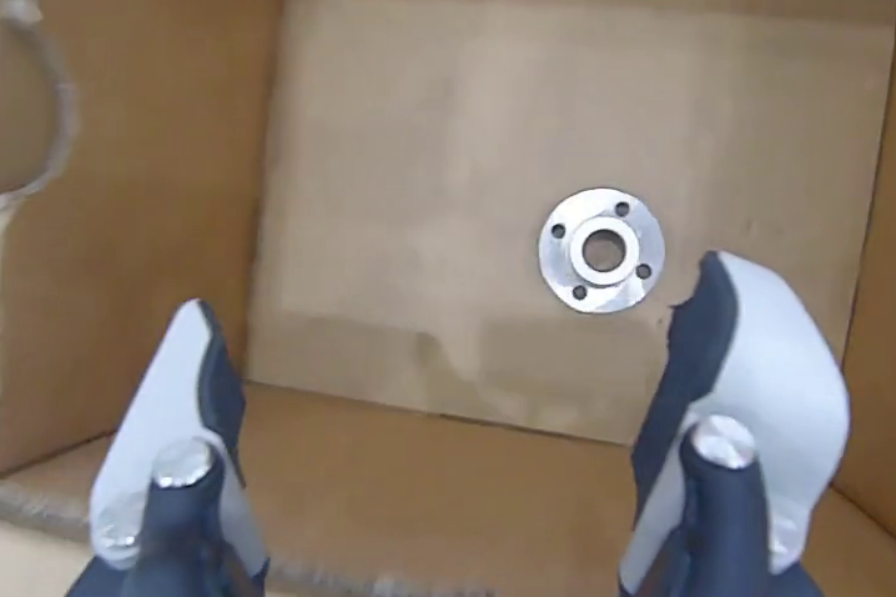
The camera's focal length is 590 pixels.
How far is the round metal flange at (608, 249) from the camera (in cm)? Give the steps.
Actual size ≈ 5.8 cm
Edge pixels: (538, 249), (664, 249)
Apparent size = 664 - 538 = 126 px
Depth = focal length × actual size / apparent size = 590 × 5.8 / 126 = 27.2 cm
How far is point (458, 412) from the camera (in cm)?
29.7
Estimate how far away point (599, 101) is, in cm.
27.4
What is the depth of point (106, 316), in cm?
21.8
